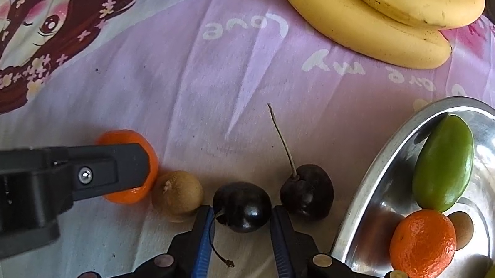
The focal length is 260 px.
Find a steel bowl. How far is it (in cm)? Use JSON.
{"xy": [368, 185], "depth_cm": 10.2}
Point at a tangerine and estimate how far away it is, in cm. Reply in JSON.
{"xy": [423, 245], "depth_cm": 9.5}
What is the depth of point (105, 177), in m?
0.081
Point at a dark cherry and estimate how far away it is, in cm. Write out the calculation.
Pixel: (242, 207)
Edge pixels: (236, 182), (249, 232)
Apparent size = sqrt((249 - 236)^2 + (232 - 182)^2) = 52 px
Real size ≈ 2.4 cm
Depth = focal length * real size / apparent size = 260 * 2.4 / 52 = 12.0 cm
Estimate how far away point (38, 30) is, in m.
0.157
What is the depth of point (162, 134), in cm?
13.7
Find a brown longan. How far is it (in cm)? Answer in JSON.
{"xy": [178, 195], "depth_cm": 11.4}
